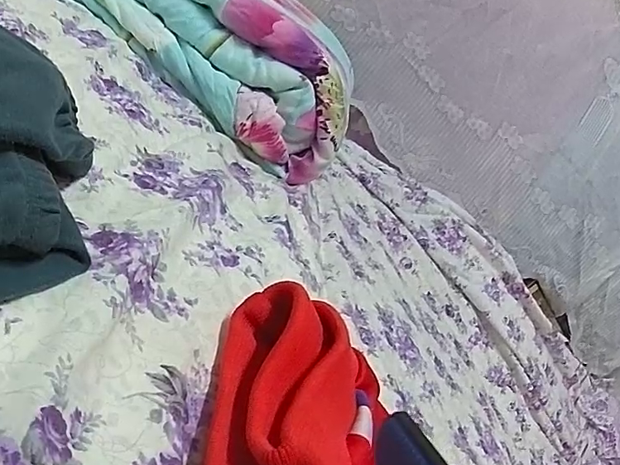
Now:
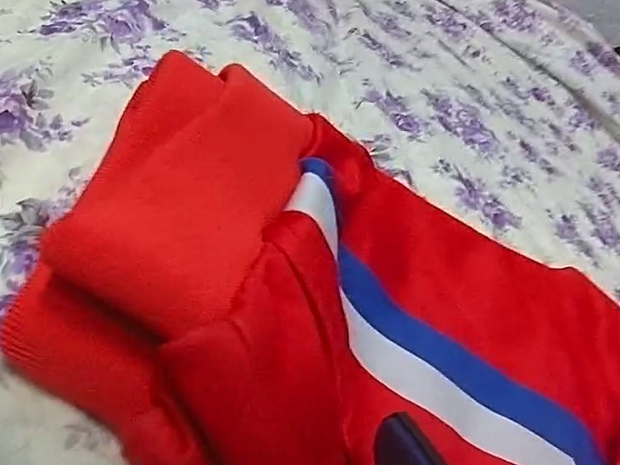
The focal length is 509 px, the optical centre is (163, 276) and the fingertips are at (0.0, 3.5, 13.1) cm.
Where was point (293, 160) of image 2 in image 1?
[353, 391]
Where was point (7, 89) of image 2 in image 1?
[142, 255]
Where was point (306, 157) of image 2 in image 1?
[357, 388]
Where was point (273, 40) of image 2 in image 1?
[296, 246]
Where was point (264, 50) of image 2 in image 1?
[295, 260]
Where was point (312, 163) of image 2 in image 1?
[361, 395]
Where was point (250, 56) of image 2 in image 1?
[288, 266]
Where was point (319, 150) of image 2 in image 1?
[362, 383]
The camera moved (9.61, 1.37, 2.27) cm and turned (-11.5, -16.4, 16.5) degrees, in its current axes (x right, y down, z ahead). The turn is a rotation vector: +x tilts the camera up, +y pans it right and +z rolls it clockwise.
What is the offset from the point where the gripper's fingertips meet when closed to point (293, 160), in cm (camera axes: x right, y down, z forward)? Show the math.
Same point in image 1: (353, 391)
Lens distortion: noticeable, but triangulation still works here
With the camera's turn undone = (353, 391) rotated by (11.5, 16.4, -16.5) degrees = (554, 208)
Shift in x = 554 - 293 = 261 px
Pixels from centre = 554 - 163 = 391 px
Depth = (focal length × move right - pixels from centre × move ahead) / shift = (509 × 9.61 - 391 × 2.27) / 261 = (4891.49 - 887.57) / 261 = 4003.92 / 261 = 15.3 cm
Right of the camera ≈ 4.1 cm
Down from the camera ≈ -3.6 cm
Offset = (right, down, depth) - fingertips = (4.1, -3.6, 15.3) - (0.0, 3.5, 13.1) = (4.1, -7.1, 2.2) cm
Would closing now pinch that exact spot? no
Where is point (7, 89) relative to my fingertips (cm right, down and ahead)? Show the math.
Same point in image 1: (142, 255)
Lens distortion: noticeable, but triangulation still works here
With the camera's turn undone = (142, 255) rotated by (11.5, 16.4, -16.5) degrees = (269, 135)
Shift in x = 269 - 7 = 262 px
Pixels from centre = 269 - 163 = 106 px
Depth = (focal length × move right - pixels from centre × move ahead) / shift = (509 × 9.61 - 106 × 2.27) / 262 = (4891.49 - 240.62) / 262 = 4650.87 / 262 = 17.8 cm
Right of the camera ≈ -5.9 cm
Down from the camera ≈ -7.0 cm
Offset = (right, down, depth) - fingertips = (-5.9, -7.0, 17.8) - (0.0, 3.5, 13.1) = (-5.9, -10.5, 4.7) cm
Would closing now pinch that exact spot? no
